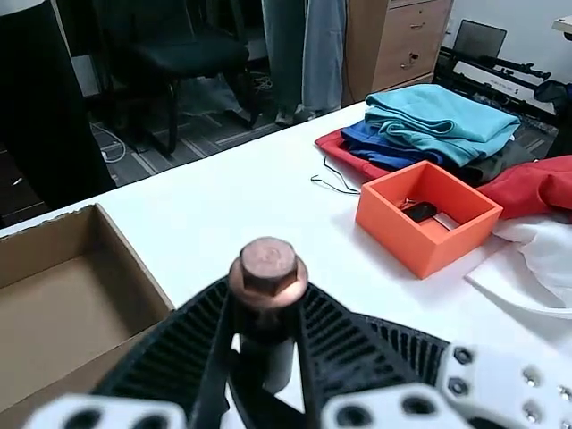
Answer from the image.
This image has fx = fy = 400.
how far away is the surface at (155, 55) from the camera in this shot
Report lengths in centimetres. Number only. 169.1
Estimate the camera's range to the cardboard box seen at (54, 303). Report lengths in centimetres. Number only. 35.6
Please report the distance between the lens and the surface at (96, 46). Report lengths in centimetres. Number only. 184.4
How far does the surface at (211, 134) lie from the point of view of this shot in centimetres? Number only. 205.5
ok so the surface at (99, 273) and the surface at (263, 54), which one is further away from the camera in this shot surface at (263, 54)
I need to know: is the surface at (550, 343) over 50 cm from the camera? no
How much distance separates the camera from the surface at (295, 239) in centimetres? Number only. 43.3
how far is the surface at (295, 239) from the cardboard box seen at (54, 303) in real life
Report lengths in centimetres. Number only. 23.3
